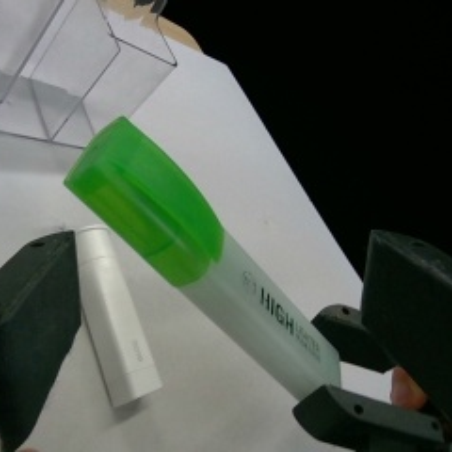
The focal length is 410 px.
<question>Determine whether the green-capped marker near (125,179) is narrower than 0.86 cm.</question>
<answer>No</answer>
